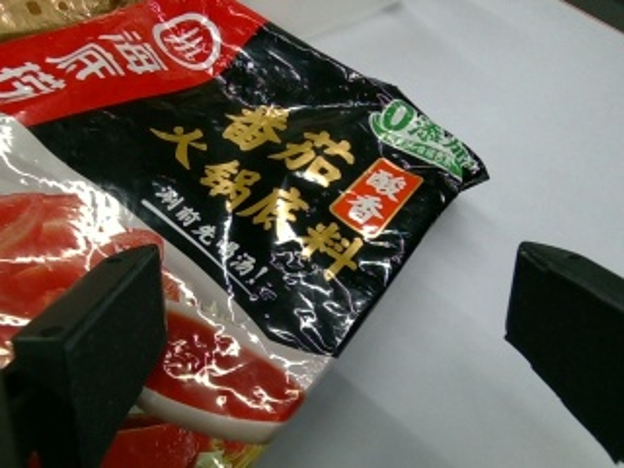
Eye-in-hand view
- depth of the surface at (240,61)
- Approximately 160 mm
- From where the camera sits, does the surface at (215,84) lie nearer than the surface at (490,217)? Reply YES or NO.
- YES
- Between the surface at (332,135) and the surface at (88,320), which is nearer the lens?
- The surface at (88,320)
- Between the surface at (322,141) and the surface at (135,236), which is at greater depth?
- The surface at (322,141)
